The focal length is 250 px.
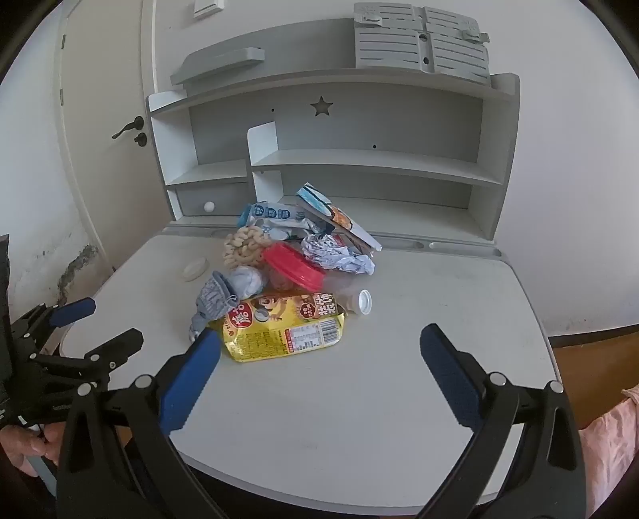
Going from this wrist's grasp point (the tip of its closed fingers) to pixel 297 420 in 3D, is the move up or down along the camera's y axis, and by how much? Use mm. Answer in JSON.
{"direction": "down", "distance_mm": 113}

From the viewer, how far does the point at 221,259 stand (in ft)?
1.336

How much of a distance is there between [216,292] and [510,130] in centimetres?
52.5

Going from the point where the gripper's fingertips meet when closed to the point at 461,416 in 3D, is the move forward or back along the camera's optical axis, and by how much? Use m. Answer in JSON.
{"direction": "back", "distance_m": 0.067}

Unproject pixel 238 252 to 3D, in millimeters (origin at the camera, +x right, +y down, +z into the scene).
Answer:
(-114, -13, 323)

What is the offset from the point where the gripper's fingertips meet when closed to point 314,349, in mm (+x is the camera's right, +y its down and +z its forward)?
(-9, 60, 130)

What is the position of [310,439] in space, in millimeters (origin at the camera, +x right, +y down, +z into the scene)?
(-10, 161, 179)

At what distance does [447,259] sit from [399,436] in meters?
0.297

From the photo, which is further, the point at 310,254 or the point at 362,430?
the point at 310,254

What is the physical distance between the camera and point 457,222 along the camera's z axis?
475mm

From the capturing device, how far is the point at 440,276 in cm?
34.6

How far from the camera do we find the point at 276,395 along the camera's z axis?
0.217 metres

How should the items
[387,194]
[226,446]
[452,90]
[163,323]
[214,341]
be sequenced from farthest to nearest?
[387,194] → [452,90] → [163,323] → [226,446] → [214,341]

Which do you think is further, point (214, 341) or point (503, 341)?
point (503, 341)

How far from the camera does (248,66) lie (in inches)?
16.61

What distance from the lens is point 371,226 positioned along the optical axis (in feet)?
1.542

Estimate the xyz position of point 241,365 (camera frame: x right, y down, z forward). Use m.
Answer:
(-0.089, 0.115, 0.245)

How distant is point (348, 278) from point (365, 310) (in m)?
0.069

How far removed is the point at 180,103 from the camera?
365 millimetres

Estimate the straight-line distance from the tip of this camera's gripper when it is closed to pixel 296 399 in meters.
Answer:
0.133

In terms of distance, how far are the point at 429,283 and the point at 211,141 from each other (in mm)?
618

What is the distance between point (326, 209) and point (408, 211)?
0.254 metres

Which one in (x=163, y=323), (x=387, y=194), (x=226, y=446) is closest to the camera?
(x=226, y=446)

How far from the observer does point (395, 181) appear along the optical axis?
0.535 meters

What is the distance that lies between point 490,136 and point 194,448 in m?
0.679

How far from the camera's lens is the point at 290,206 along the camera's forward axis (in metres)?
0.370
